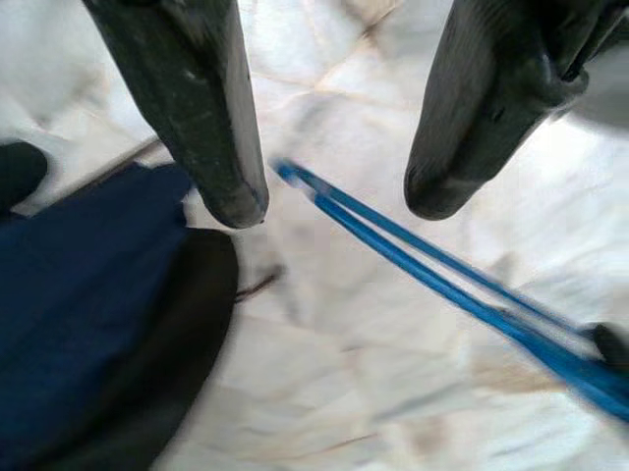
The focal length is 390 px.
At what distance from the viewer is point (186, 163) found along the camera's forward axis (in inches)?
2.62

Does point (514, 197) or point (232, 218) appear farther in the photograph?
point (514, 197)

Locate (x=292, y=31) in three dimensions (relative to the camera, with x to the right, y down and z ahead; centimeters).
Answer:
(-4.3, -39.0, 71.2)

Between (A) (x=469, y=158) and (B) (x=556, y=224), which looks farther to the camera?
(B) (x=556, y=224)

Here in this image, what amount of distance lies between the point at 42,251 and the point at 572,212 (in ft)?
3.196

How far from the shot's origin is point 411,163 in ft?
0.326

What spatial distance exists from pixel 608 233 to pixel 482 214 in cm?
29.0

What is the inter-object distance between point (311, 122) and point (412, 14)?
26.3 centimetres

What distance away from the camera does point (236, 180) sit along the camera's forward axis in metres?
0.074

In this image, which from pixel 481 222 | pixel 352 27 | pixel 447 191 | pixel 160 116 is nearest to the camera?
pixel 160 116

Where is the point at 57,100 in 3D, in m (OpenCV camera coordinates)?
(-0.565, -0.314, 0.845)

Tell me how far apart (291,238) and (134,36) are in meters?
0.857

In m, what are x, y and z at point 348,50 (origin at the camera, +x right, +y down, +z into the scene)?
(0.061, -0.358, 0.717)

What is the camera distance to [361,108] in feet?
2.513

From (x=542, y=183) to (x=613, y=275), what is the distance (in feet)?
1.023

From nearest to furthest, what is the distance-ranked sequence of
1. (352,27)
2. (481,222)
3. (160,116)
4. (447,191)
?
(160,116) → (447,191) → (352,27) → (481,222)

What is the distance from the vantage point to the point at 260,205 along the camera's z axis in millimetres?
112

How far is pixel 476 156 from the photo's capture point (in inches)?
2.69

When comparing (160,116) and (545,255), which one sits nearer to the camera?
(160,116)

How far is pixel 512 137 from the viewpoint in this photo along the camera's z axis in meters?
0.064

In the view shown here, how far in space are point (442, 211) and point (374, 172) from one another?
75.0 centimetres

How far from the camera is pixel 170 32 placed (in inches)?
2.44

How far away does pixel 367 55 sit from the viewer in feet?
2.358
